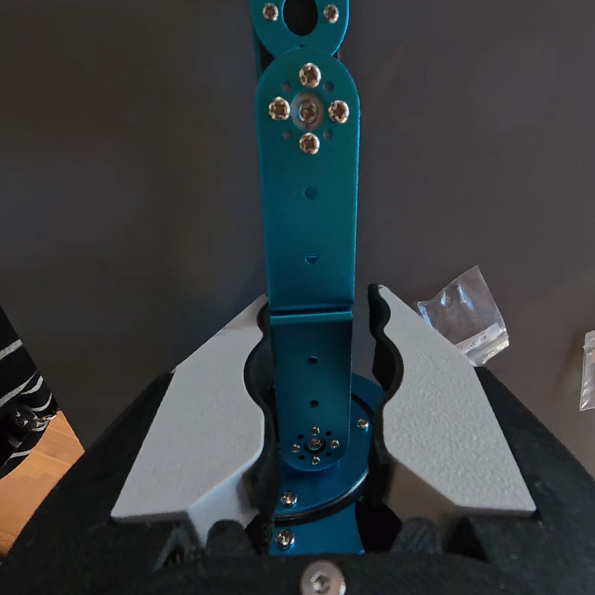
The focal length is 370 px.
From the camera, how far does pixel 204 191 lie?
17.0cm

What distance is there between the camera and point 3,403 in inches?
10.59

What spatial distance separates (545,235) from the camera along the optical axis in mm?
179

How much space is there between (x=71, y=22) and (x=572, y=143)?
20.0 centimetres

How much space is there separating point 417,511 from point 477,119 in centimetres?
15.5

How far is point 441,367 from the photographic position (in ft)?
0.297

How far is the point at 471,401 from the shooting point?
80 millimetres

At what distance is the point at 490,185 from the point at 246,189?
110 mm

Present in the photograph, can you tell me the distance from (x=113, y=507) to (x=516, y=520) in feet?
0.223

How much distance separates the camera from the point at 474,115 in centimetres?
15.4

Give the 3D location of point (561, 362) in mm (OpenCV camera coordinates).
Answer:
(167, 41, 218)

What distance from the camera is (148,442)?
76 mm

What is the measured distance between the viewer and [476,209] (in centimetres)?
17.3

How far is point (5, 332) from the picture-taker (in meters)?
0.261

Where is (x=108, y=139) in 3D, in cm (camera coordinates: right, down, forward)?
(-7.4, -6.2, 16.1)

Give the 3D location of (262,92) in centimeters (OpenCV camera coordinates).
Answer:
(-0.7, -4.6, 9.1)

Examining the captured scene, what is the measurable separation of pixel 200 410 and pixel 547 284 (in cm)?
19.4

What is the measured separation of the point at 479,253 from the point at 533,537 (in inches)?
6.05
